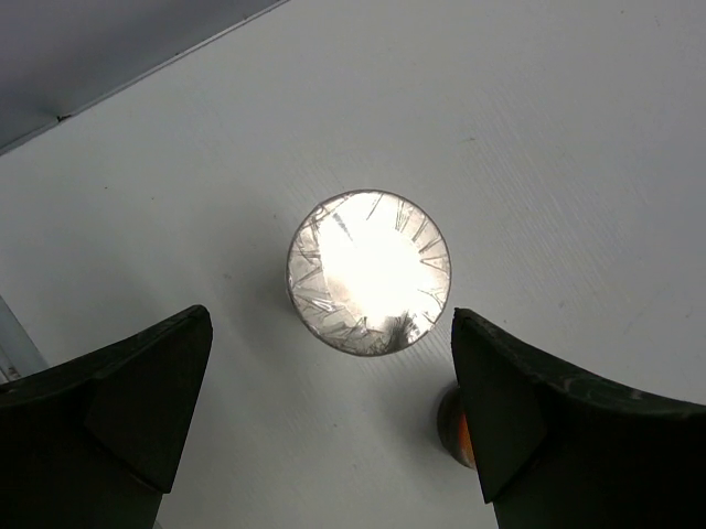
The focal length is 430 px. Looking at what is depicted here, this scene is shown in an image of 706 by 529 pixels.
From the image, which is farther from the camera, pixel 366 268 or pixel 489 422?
pixel 366 268

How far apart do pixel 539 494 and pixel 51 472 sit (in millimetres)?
86

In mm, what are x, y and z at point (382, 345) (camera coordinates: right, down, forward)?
(15, 31, 173)

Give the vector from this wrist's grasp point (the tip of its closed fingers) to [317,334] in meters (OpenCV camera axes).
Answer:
(-0.005, 0.009, 0.020)

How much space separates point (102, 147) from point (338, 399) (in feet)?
0.823

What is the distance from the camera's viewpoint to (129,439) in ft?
0.312

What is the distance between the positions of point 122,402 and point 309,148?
0.268 m

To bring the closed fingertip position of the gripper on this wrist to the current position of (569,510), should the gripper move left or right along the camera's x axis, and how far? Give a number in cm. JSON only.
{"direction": "right", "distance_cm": 4.4}

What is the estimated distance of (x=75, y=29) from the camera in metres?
0.288

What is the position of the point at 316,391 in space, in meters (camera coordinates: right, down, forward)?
(-0.021, 0.091, 0.320)

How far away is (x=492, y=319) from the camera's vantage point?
344 mm

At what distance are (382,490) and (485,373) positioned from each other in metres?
0.253

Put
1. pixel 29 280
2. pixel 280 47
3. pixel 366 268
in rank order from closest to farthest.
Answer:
pixel 366 268 → pixel 29 280 → pixel 280 47

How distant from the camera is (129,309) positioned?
304 mm

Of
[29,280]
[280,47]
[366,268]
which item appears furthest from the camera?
[280,47]

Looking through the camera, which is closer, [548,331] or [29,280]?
[29,280]

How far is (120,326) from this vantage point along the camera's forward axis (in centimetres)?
30.2

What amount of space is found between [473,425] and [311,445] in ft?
0.723

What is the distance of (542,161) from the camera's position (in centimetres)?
35.9

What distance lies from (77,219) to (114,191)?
32 millimetres

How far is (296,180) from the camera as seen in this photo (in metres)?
0.327

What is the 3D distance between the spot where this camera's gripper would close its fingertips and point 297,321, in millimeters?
175

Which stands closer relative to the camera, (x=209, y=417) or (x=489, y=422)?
(x=489, y=422)

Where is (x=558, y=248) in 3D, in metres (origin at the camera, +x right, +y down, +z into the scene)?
(0.177, -0.017, 0.356)

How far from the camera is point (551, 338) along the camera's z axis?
350mm

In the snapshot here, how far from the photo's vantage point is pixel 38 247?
298 mm

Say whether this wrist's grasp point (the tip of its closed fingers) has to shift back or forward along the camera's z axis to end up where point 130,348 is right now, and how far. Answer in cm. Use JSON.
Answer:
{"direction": "back", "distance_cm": 4.7}
